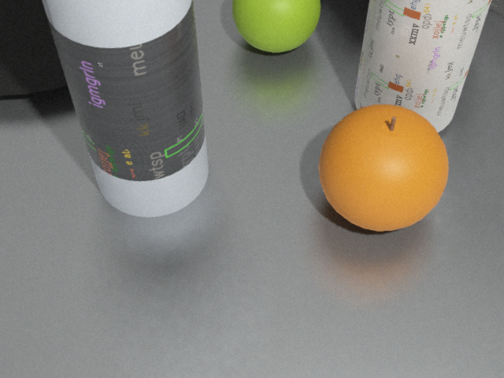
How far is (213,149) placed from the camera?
51.0cm

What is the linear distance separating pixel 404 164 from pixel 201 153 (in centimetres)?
12.9

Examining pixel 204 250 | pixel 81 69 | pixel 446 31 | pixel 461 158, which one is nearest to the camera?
pixel 81 69

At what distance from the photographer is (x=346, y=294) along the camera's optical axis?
44.4cm

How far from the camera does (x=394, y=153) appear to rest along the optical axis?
417 mm

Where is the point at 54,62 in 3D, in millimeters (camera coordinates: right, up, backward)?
(-148, 95, -547)

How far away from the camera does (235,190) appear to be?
489mm

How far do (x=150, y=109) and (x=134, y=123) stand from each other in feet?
0.043

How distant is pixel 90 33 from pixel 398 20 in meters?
0.185

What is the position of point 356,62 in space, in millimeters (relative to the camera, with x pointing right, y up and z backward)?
(80, 97, -559)

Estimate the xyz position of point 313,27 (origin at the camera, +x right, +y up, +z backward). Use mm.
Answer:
(46, 120, -542)

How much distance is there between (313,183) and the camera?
1.616 ft

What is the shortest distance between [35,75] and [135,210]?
0.470 feet

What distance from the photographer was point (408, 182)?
1.368 ft

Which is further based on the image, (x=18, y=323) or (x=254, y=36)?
(x=254, y=36)

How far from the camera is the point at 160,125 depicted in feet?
1.341

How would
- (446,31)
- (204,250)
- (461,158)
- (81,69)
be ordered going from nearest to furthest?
(81,69) < (446,31) < (204,250) < (461,158)

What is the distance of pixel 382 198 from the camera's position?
1.378 feet

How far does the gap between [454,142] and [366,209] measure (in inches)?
4.80

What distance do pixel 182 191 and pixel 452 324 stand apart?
18.5 centimetres

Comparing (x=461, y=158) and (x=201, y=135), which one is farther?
(x=461, y=158)

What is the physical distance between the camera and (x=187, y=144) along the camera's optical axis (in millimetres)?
437
